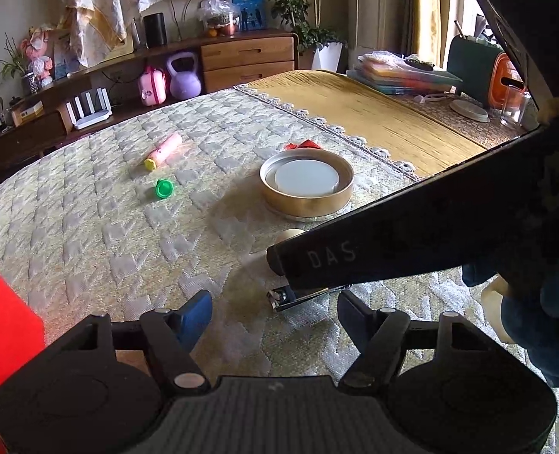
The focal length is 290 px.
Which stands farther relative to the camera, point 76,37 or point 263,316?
point 76,37

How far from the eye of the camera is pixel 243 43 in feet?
4.161

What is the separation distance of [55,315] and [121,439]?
0.595ft

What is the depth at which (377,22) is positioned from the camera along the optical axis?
1.271m

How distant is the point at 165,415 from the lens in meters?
0.047

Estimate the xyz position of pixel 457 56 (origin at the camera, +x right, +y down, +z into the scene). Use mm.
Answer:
(378, -358, 445)

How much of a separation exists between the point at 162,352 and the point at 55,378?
3.2cm

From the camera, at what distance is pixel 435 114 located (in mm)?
406

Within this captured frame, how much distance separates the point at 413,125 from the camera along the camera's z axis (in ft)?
1.182

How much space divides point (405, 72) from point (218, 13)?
123.8cm

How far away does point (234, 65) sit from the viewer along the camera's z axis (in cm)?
132.8

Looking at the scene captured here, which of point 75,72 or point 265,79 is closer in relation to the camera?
point 265,79

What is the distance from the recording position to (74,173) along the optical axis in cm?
29.7

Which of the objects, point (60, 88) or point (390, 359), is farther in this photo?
point (60, 88)

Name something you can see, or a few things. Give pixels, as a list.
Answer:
- egg [292,233]

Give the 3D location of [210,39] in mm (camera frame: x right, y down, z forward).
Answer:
(-365, -996, 1276)

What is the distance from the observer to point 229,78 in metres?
1.371

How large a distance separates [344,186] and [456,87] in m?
0.518
